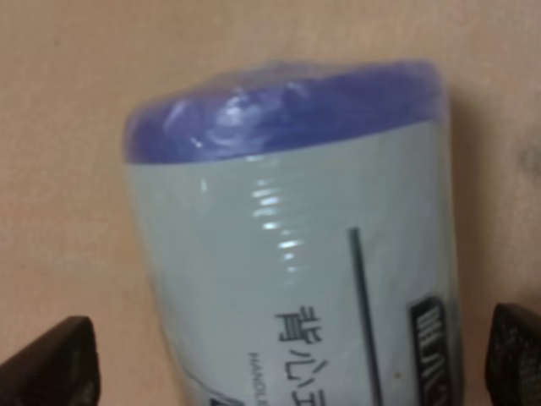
In camera coordinates, the point at (58, 110) has a depth of one hundred fifty-six millimetres.
The camera's distance to the point at (467, 134) comes out to one hundred fifty-two millimetres.
In camera coordinates, the point at (87, 133) has a depth of one hundred fifty-eight millimetres.
The point at (38, 214) appears at a camera distance of one hundred sixty-four millimetres.
Along the camera's viewing axis, the point at (140, 37) is one hundred fifty-one millimetres out.
From the viewpoint of this photo, the point at (156, 315) is one hundred seventy-one millimetres away.
